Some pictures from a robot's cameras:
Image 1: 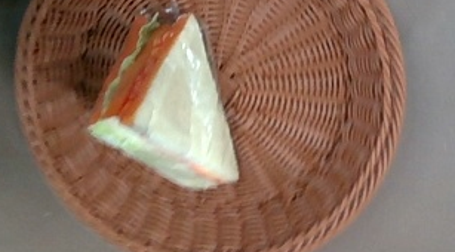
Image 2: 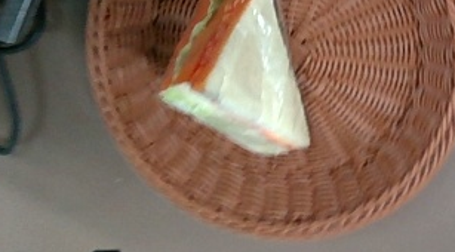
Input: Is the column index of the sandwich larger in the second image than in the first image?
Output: yes
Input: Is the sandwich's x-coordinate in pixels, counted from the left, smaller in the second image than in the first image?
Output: no
